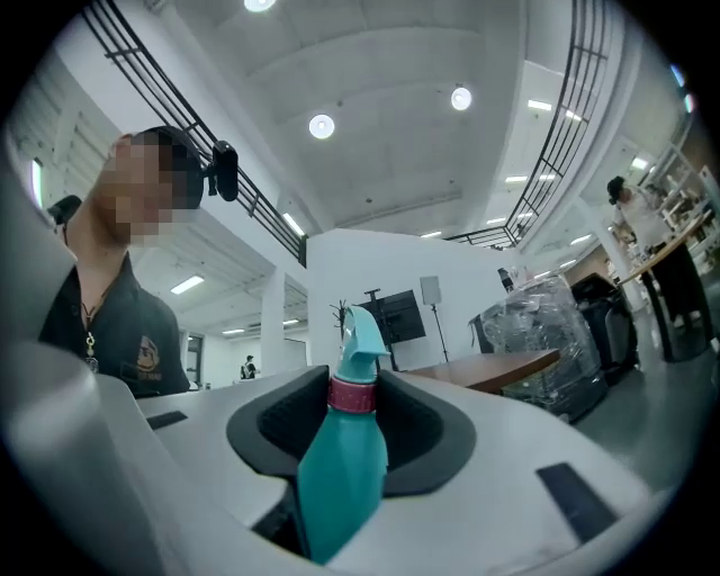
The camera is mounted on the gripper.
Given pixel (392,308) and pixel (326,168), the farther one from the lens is pixel (326,168).
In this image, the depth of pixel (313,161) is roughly 3.44 m.
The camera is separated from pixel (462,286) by 2.29 m.
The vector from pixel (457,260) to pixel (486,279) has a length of 0.55 m.
